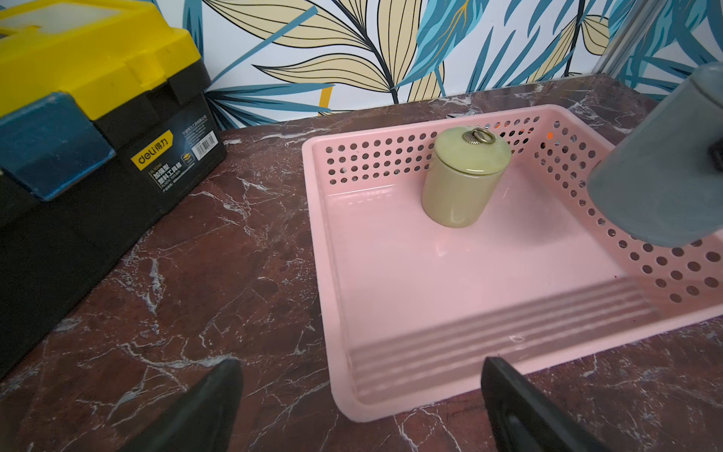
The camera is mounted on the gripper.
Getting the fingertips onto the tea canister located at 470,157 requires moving 11 cm right, 3 cm up and 19 cm forward.
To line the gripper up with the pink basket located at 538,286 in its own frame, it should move 19 cm right and 9 cm down.
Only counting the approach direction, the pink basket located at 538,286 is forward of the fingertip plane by 15 cm.
